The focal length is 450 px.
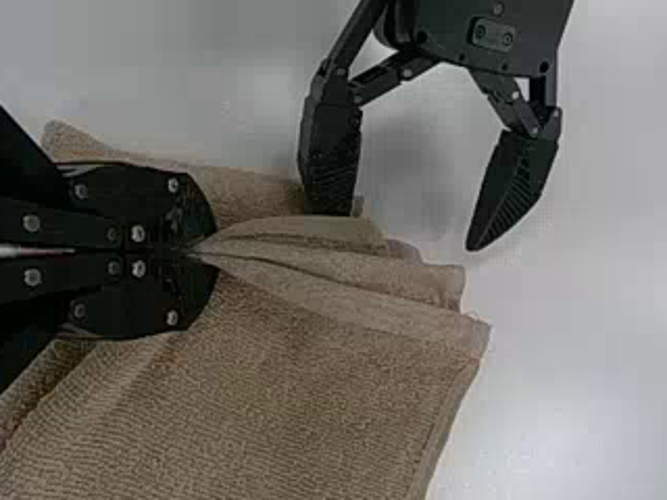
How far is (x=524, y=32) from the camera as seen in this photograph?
0.19 m

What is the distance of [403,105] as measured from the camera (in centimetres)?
30.7

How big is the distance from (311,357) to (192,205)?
3.94 inches

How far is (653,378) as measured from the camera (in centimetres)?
35.6

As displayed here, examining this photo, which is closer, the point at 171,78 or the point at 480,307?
the point at 171,78

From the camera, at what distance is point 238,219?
246mm

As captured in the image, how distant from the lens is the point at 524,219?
32.9 centimetres

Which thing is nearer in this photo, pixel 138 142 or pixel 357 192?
pixel 138 142

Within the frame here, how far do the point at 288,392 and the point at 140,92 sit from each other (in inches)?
7.08

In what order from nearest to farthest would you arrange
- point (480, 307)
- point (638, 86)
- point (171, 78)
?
point (171, 78) < point (480, 307) < point (638, 86)

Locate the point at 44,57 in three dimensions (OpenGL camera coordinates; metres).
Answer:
(-0.146, 0.098, -0.241)

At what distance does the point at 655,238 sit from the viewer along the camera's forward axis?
14.77 inches

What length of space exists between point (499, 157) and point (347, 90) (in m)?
0.10

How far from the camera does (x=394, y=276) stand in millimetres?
248

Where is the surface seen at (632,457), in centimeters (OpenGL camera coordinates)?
(23.7, -16.5, -33.9)

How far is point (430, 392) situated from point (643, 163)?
0.975ft

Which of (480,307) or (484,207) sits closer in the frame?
(484,207)

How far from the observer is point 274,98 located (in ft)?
0.91

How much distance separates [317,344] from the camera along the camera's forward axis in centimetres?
24.3

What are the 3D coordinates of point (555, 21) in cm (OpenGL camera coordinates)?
(10.0, 10.3, -19.6)

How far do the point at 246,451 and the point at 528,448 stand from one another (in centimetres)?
20.3

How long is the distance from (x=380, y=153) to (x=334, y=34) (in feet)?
0.27

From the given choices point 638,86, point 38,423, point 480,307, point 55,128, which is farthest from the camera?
point 638,86
